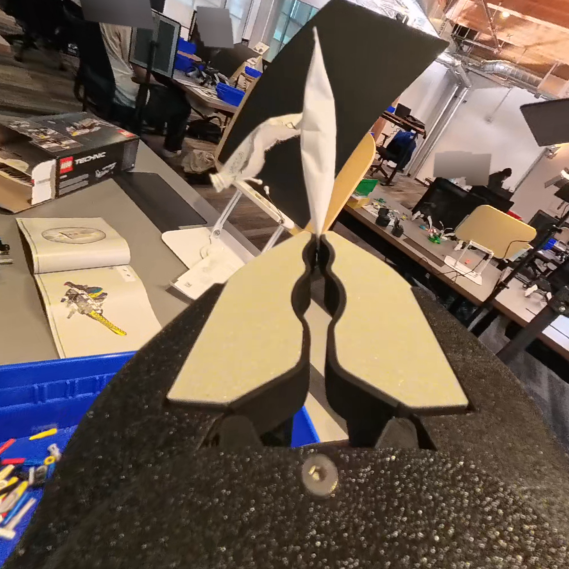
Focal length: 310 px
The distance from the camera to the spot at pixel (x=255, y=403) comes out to 6.9 centimeters.
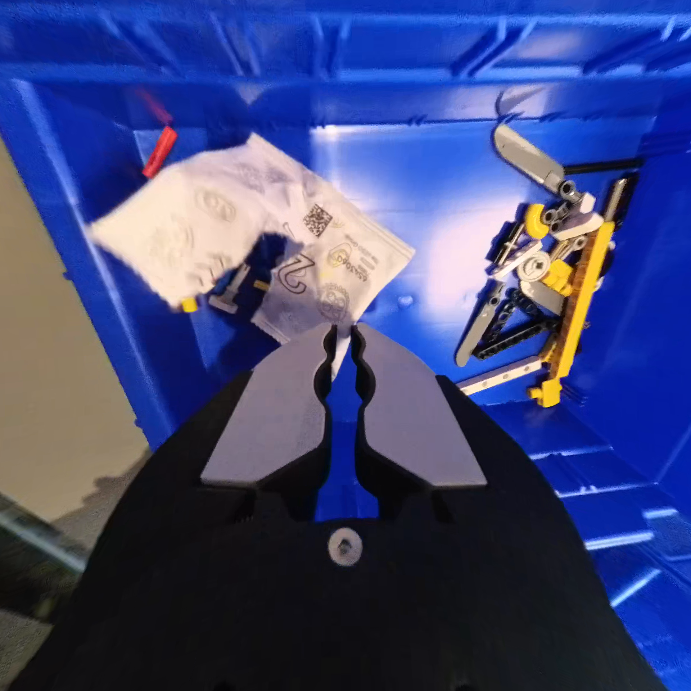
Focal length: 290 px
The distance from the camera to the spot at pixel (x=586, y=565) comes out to 5.2 centimeters.
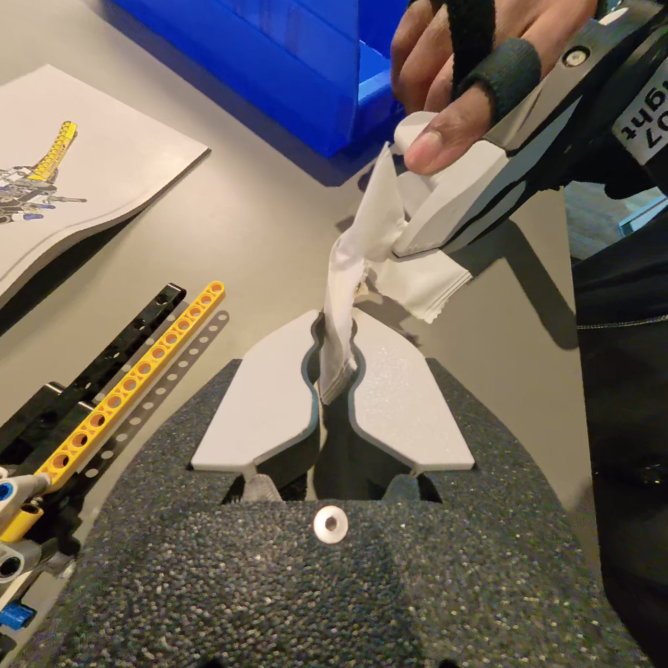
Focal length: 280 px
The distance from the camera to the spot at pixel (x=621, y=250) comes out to 23.1 centimeters.
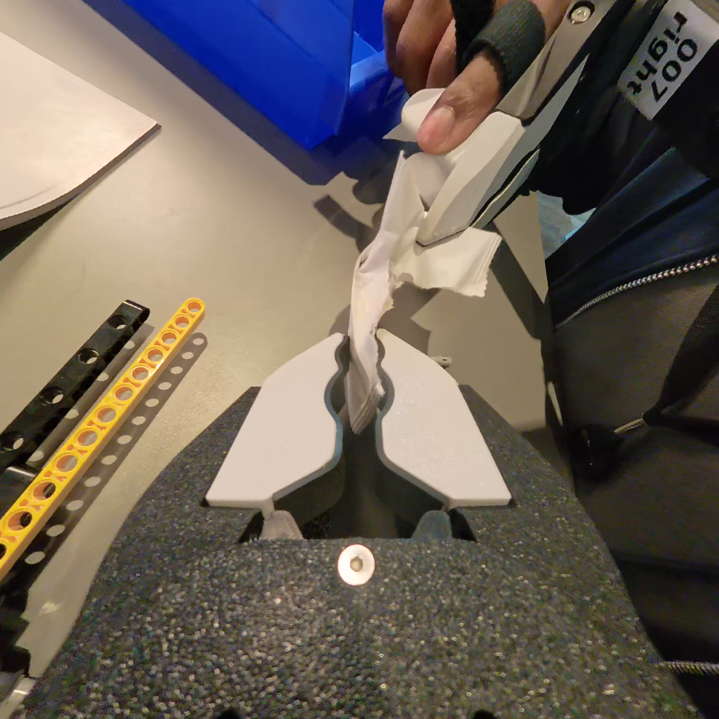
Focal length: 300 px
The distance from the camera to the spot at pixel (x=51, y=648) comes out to 9.2 centimeters.
